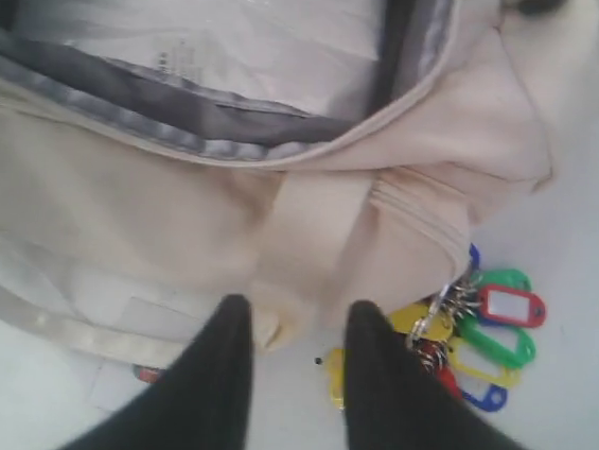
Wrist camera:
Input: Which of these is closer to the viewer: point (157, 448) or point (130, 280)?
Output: Point (157, 448)
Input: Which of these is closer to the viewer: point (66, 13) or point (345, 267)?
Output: Point (345, 267)
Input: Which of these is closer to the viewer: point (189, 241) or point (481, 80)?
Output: Point (481, 80)
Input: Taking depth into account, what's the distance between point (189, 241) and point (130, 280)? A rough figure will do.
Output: 3 inches
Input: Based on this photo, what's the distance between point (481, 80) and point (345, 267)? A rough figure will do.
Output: 4 inches
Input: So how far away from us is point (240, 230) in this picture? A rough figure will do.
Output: 11 inches
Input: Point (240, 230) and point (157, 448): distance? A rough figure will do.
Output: 9 inches
